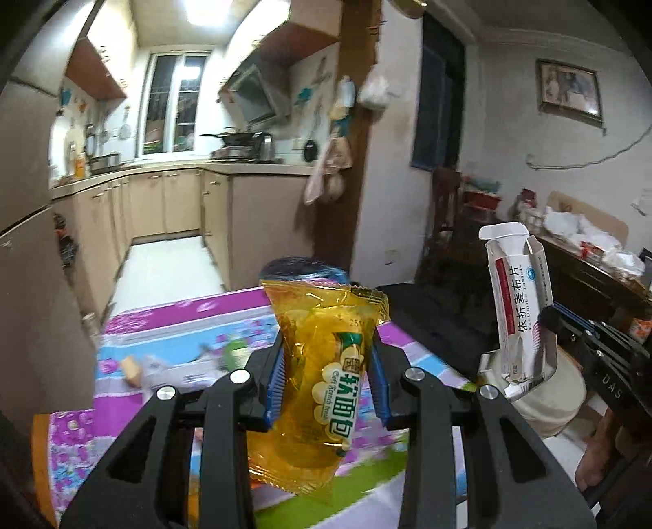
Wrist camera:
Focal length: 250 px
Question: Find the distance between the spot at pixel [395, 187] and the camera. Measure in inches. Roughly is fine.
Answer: 52

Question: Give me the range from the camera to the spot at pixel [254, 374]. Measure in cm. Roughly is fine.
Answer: 8

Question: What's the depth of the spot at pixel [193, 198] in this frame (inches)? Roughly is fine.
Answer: 89

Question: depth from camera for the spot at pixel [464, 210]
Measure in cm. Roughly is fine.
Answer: 168

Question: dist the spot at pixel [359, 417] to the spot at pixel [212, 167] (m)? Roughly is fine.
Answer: 1.65

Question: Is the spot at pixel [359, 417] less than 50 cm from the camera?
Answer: Yes.

